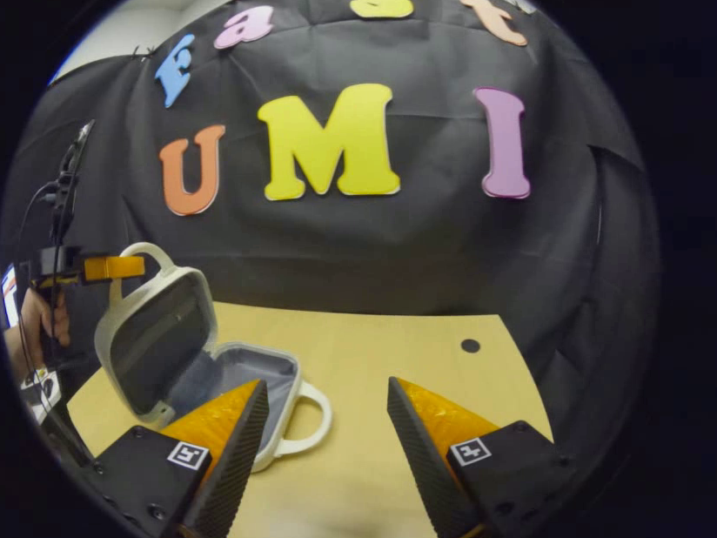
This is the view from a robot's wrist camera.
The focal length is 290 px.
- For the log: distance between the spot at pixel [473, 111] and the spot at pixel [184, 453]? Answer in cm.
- 83.0 centimetres
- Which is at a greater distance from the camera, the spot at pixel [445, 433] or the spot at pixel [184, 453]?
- the spot at pixel [445, 433]
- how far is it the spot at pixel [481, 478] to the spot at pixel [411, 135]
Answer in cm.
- 74.9 centimetres
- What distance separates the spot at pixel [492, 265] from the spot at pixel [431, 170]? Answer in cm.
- 33.6 centimetres
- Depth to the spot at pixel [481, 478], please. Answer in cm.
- 5.6 centimetres
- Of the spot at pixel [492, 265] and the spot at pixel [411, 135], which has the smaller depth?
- the spot at pixel [411, 135]
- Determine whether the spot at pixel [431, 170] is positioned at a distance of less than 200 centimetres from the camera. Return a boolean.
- true
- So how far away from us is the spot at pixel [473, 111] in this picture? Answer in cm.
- 59.1 centimetres
